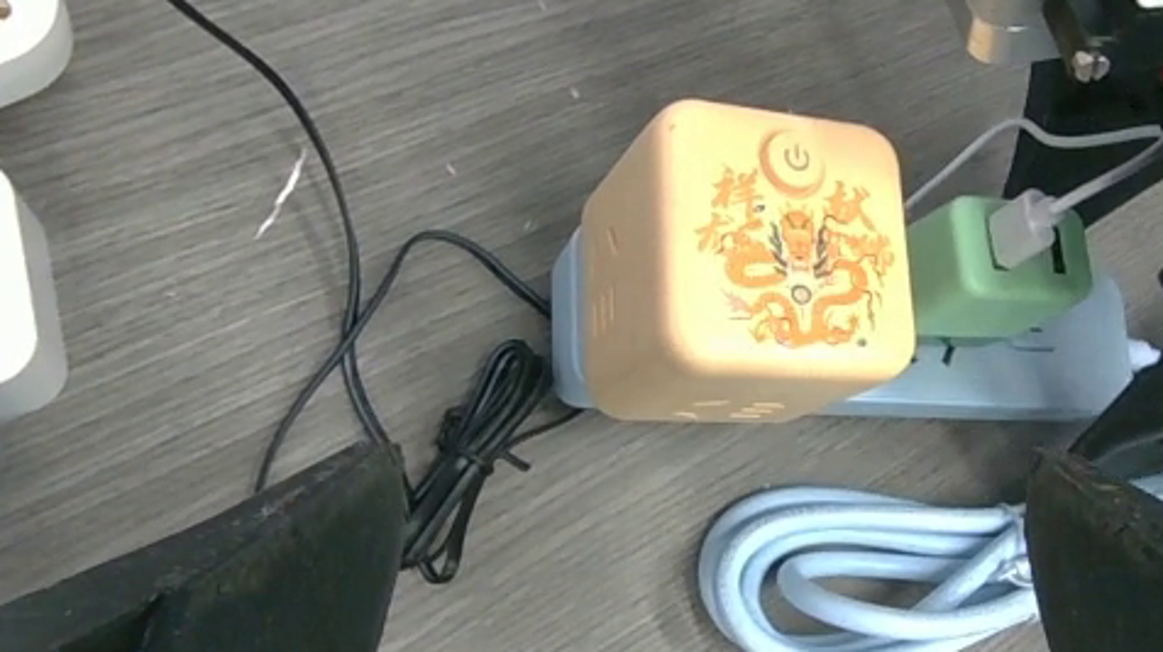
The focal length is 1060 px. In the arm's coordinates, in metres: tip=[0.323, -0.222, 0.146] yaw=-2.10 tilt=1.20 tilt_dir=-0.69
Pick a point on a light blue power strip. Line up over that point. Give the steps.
Light blue power strip: pixel (1051, 374)
Spot straight below the gripper: (522, 559)
Error right in the image ≈ 0.146 m
Error up in the image ≈ 0.055 m
Image right, in the arm's axes = (cos(yaw), sin(yaw)) = (cos(-2.10), sin(-2.10)) = (-0.505, -0.863)
Image up, in the arm's axes = (-sin(yaw), cos(yaw)) = (0.863, -0.505)
Move = error right × image right + error up × image up = 0.146 × (-0.505, -0.863) + 0.055 × (0.863, -0.505) = (-0.026, -0.154) m
Goal = tip + move = (0.323, -0.222) + (-0.026, -0.154) = (0.297, -0.376) m
Distance to move = √((-0.026)² + (-0.154)²) = 0.156 m
Already lined up (within 0.02 m)? 0.156 ≥ 0.02, so no
